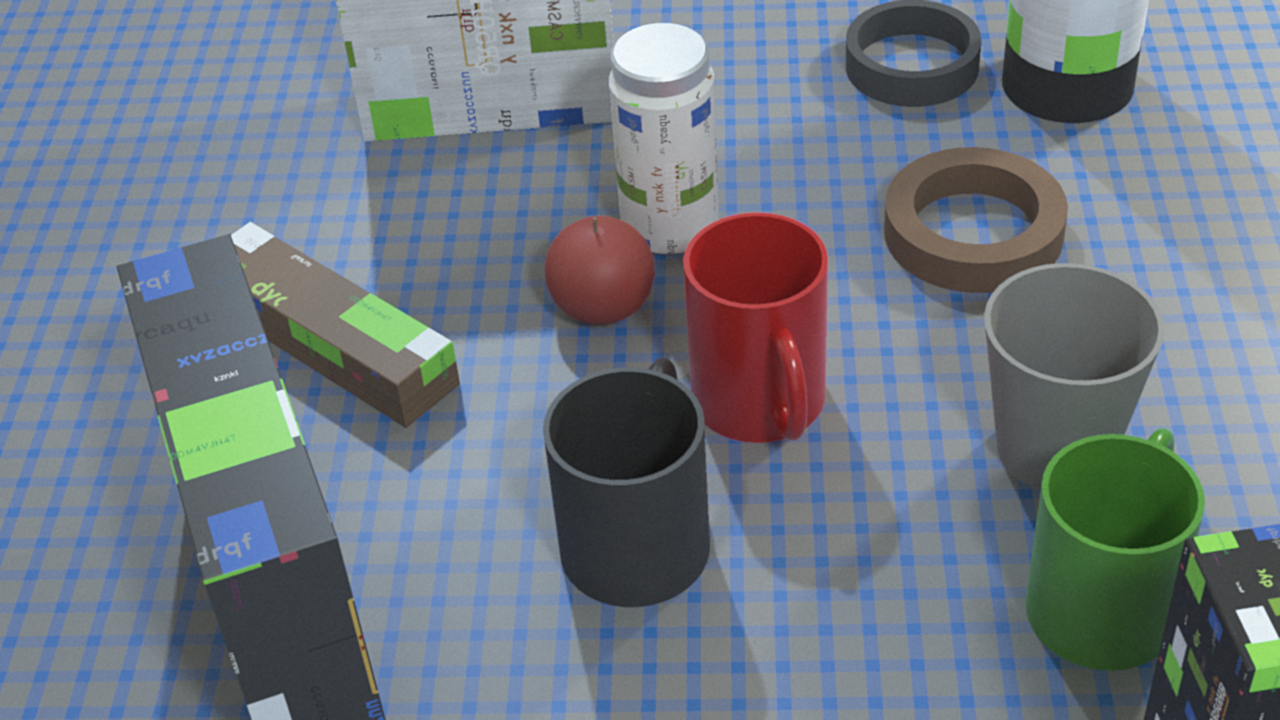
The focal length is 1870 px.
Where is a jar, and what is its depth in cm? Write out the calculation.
Position in the image: (664, 134)
Edge pixels: (658, 24), (669, 253)
Apparent size = √((669 - 658)² + (253 - 24)²) = 229 px
Physical size ≈ 14.2 cm
Distance = focal length × physical size / apparent size = 1870 × 14.2 / 229 = 116.0 cm
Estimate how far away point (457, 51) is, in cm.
121.5
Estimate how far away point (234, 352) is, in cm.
88.5
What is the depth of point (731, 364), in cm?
100.7
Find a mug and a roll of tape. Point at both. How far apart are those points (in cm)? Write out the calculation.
Mug: pixel (632, 518), depth ≈ 92.0 cm
Roll of tape: pixel (973, 178), depth ≈ 118.0 cm
Offset in the image plane ≈ 28.8 cm
Depth offset = 118.0 - 92.0 = 26.0 cm
Straight-line distance = √(offset in the image plane² + depth offset²) = √(28.8² + 26.0²) = 38.8 cm
